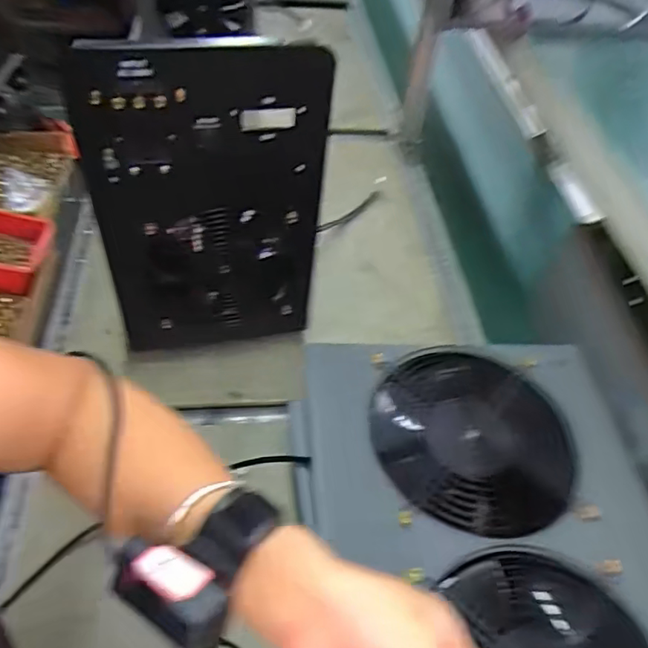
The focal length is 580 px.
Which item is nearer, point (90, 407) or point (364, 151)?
point (90, 407)

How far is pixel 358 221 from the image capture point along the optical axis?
110.5cm

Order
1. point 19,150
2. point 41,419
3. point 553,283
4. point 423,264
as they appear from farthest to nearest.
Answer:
point 553,283, point 19,150, point 423,264, point 41,419

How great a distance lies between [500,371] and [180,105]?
0.420 meters

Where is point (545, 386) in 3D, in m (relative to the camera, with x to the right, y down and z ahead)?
(0.235, 0.067, 0.611)

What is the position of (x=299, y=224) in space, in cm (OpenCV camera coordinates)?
(-3.0, -12.6, 72.4)

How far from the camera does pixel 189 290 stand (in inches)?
30.33

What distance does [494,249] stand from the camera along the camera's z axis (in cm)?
135.5

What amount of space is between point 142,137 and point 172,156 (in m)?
0.034

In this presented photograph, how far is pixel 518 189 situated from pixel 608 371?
1.923 feet

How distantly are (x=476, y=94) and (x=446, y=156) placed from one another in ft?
0.624

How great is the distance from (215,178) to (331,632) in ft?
1.563

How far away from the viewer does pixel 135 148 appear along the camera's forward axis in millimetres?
587

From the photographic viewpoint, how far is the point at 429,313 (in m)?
0.961

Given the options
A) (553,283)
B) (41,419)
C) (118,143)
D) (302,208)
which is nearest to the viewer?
(41,419)

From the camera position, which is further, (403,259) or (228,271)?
(403,259)

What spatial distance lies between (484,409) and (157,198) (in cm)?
41.7

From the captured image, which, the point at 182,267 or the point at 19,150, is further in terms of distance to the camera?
the point at 19,150

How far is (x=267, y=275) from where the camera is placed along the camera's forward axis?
776 mm

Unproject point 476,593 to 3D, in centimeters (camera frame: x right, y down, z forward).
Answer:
(11.9, 20.9, 44.8)

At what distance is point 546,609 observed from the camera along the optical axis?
1.453 feet

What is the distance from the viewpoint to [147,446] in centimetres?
34.6

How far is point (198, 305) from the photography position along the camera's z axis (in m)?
0.789
